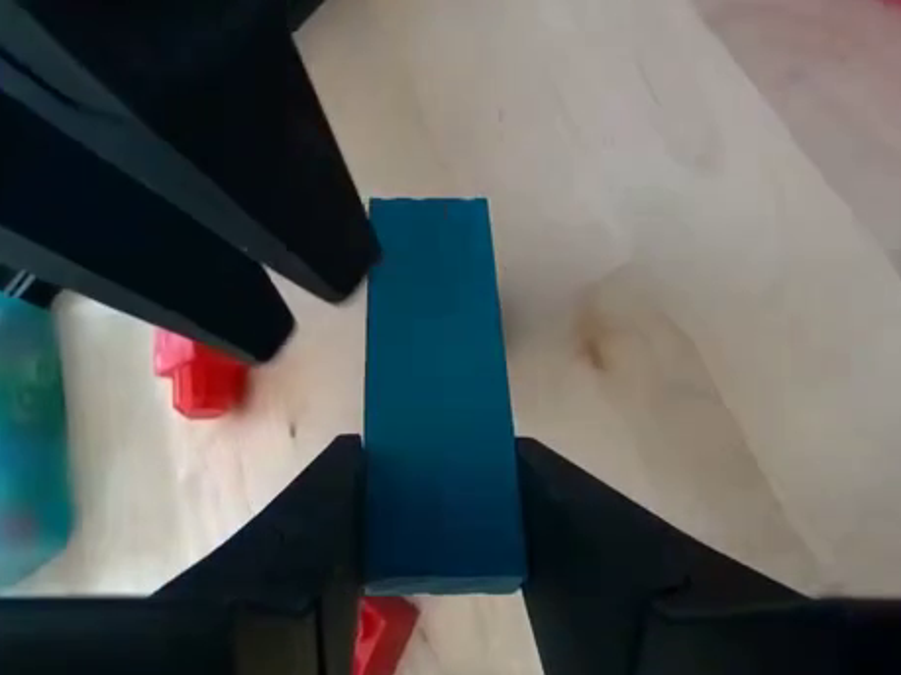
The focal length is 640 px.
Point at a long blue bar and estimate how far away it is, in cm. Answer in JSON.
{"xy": [432, 373], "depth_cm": 10.3}
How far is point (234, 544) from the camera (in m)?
0.068
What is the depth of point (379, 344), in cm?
10.6
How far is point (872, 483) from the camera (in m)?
0.143
